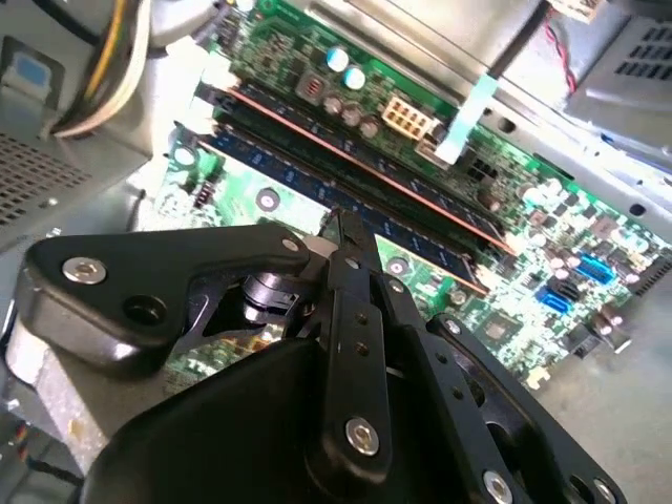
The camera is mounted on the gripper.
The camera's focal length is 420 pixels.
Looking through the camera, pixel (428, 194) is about 0.176 m away.
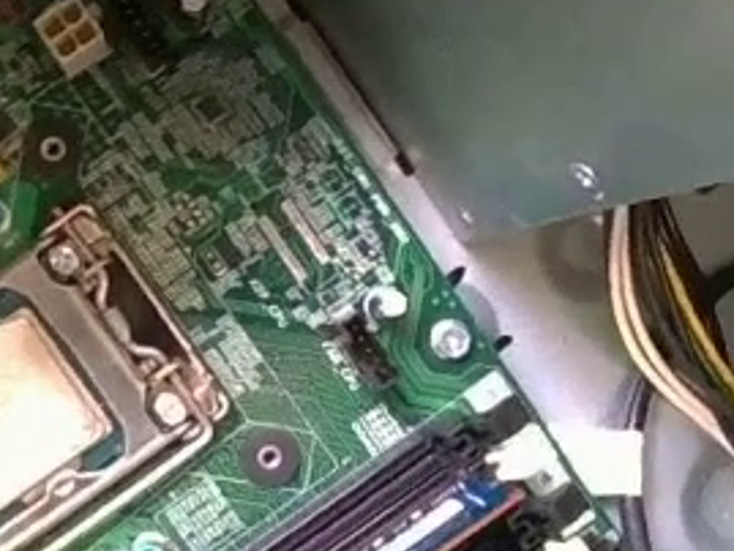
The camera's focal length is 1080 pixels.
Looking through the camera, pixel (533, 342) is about 0.235 m away.
